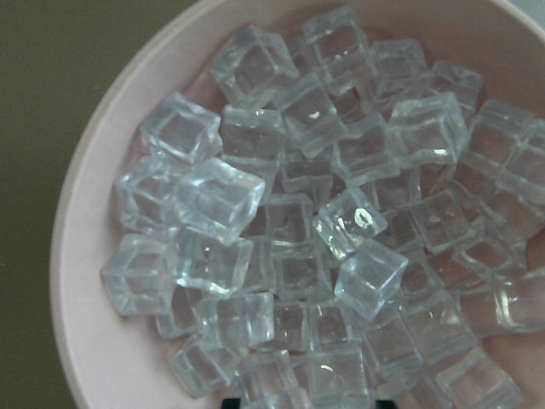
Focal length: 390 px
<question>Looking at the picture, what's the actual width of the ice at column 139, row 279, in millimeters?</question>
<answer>27 millimeters</answer>
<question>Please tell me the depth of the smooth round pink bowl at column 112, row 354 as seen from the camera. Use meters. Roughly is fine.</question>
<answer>0.14 meters</answer>
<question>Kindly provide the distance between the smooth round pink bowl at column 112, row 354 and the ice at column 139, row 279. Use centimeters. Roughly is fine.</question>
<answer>3 centimeters</answer>
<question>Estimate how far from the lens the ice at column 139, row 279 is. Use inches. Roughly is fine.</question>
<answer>6 inches</answer>
